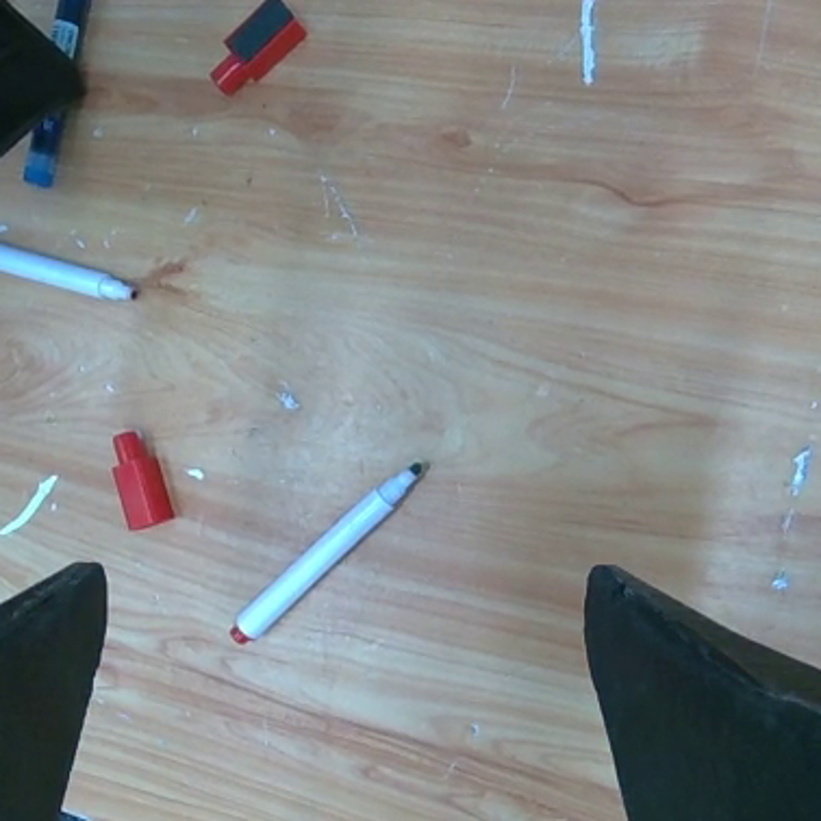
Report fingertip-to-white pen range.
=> 12.6 cm
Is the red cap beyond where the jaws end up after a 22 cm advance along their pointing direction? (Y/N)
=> N
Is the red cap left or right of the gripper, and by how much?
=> left: 6.6 cm
